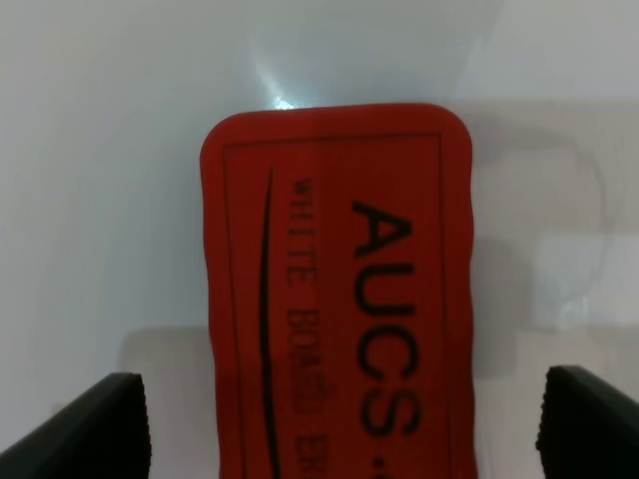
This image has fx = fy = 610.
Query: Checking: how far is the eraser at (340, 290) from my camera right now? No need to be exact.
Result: 12cm
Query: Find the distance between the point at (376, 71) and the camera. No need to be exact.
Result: 13cm
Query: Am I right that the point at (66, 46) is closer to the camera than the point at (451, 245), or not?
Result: No
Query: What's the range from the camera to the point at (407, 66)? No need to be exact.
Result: 13cm
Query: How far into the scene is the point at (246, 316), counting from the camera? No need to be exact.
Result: 12cm
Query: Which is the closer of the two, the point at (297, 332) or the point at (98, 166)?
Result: The point at (297, 332)
